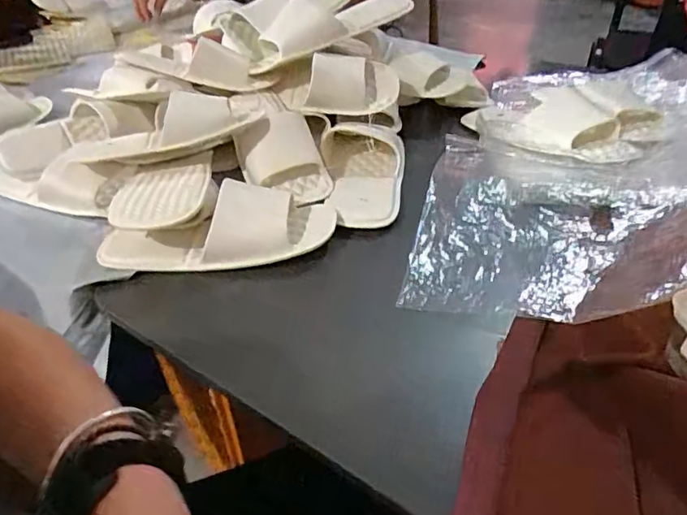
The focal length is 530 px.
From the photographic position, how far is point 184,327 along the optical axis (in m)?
0.55

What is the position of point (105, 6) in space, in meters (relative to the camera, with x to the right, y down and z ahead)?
(-0.616, -0.649, 1.386)

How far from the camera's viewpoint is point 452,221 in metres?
0.63

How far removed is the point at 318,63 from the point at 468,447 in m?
0.56

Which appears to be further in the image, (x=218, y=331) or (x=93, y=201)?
(x=93, y=201)

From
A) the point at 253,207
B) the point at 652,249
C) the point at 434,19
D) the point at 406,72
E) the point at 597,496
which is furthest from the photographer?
the point at 434,19

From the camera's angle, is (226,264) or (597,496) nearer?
(597,496)

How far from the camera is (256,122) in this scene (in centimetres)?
69.1

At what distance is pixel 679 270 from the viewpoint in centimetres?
48.0

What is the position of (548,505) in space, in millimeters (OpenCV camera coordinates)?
(152, 184, 396)

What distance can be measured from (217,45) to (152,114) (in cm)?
14.4

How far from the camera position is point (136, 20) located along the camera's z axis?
134.2cm

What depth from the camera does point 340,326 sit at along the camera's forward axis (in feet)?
1.72

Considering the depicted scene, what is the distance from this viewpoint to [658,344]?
0.42m

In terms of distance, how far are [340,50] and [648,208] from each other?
467 mm

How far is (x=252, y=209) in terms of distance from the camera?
0.61 meters

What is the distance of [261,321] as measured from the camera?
53.6 cm

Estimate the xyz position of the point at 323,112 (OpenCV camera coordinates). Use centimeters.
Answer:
(-2.9, -21.0, 77.4)

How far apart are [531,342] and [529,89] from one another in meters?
0.67

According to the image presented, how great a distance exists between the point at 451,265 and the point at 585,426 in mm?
213

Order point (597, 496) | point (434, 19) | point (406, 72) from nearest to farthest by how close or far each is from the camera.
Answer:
point (597, 496), point (406, 72), point (434, 19)

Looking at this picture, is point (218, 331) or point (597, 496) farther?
point (218, 331)

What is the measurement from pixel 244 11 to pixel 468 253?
0.58 meters
